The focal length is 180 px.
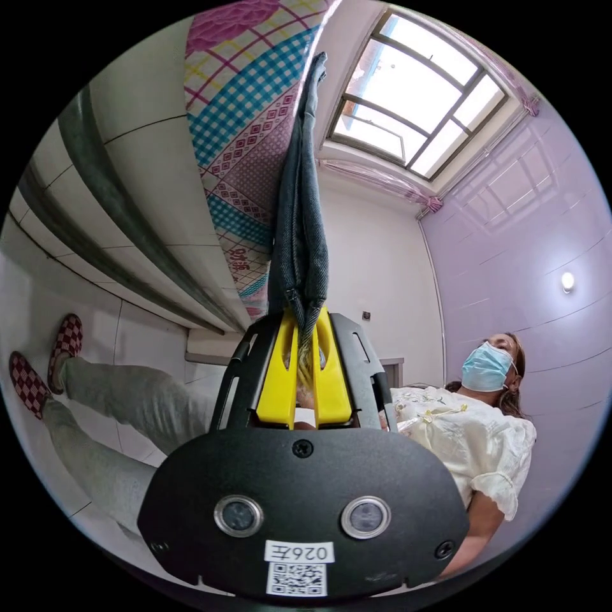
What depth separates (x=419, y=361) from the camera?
194.0 centimetres

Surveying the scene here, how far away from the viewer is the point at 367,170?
5.692 ft

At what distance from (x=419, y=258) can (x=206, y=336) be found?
9.265 ft

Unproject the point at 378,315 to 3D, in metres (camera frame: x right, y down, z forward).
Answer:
(0.770, 0.039, 1.904)

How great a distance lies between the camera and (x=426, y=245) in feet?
7.74

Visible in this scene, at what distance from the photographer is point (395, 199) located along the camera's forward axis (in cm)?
218.7

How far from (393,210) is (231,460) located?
10.206 ft

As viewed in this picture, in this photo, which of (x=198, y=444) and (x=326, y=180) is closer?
(x=198, y=444)

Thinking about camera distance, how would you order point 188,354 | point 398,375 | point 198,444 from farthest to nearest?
point 398,375, point 188,354, point 198,444

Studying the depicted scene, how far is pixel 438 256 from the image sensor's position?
2.20m

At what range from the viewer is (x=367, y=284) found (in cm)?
194.7

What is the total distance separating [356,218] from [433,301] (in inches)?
61.60

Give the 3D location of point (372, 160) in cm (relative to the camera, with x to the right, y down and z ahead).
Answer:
(79.0, -187.9, 166.9)

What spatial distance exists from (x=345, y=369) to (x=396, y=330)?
210.9 cm

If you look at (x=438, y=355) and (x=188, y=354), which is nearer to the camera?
(x=188, y=354)

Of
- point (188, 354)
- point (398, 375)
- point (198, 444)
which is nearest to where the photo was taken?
point (198, 444)

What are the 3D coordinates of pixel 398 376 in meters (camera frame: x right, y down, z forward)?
(1.029, 0.743, 1.824)

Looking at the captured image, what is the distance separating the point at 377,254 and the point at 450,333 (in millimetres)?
1512

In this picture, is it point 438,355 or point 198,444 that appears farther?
point 438,355

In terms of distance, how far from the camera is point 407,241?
2260mm

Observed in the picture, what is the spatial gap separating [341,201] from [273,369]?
8.440 ft

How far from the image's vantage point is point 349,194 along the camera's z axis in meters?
2.17

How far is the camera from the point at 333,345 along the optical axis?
9.1 cm
